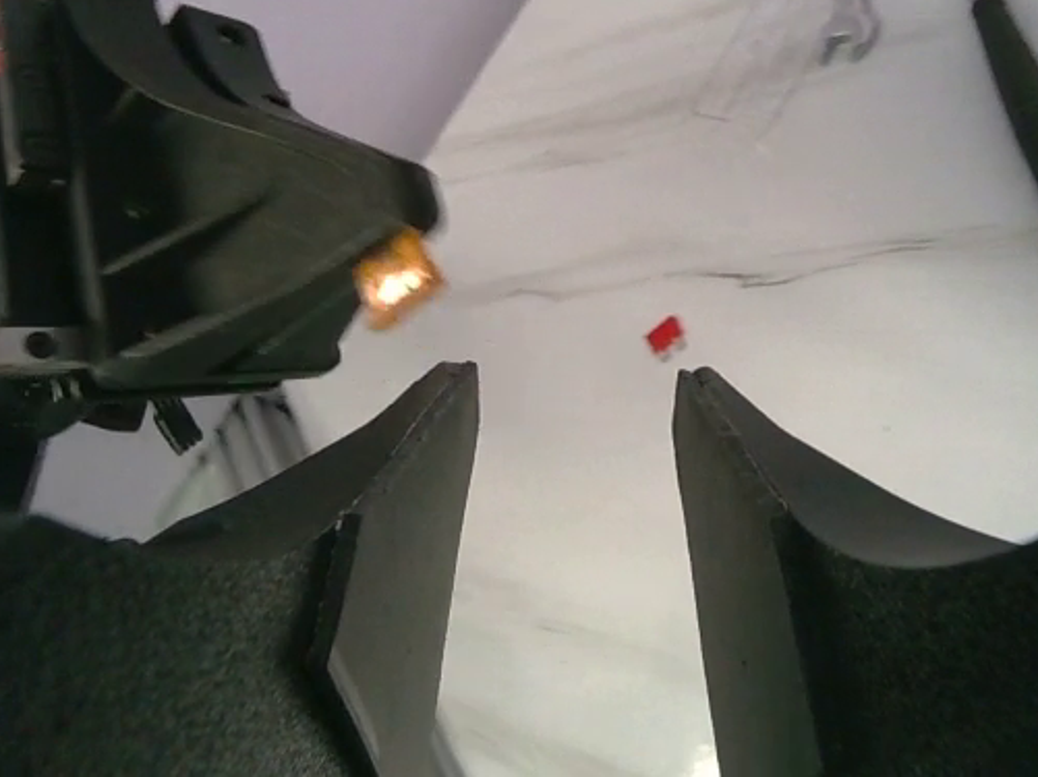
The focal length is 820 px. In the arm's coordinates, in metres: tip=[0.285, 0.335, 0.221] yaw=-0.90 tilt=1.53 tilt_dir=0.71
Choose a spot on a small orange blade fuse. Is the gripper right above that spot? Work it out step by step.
Small orange blade fuse: pixel (398, 278)
Spot straight below the gripper: (969, 611)
Error right in the image ≈ -0.013 m
Error up in the image ≈ 0.014 m
Image right, in the arm's axes = (cos(yaw), sin(yaw)) = (cos(-0.90), sin(-0.90)) = (0.622, -0.783)
Image up, in the arm's axes = (-sin(yaw), cos(yaw)) = (0.783, 0.622)
Move = error right × image right + error up × image up = -0.013 × (0.622, -0.783) + 0.014 × (0.783, 0.622) = (0.003, 0.019) m
Target = tip + move = (0.285, 0.335) + (0.003, 0.019) = (0.288, 0.354) m
Distance to move = √(0.003² + 0.019²) = 0.019 m
Lined up (within 0.02 m)? 0.019 < 0.02, so yes
